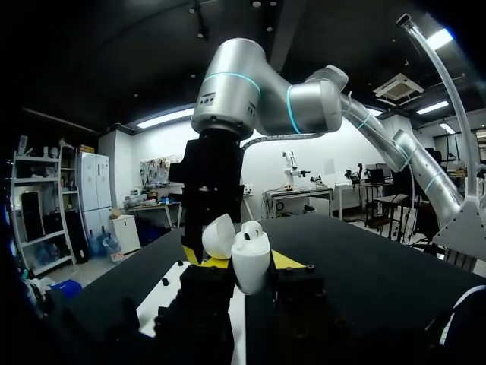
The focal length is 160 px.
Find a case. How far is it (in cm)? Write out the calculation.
Position in the image: (250, 262)
Edge pixels: (232, 260), (271, 254)
Size in the image = sqrt((271 - 232)^2 + (260 - 254)^2) = 39 px
Physical size ≈ 2.4 cm
Depth = focal length * physical size / size in the image = 160 * 2.4 / 39 = 9.8 cm
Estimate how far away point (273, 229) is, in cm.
55.2
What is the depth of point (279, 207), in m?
2.926
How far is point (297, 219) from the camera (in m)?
0.644
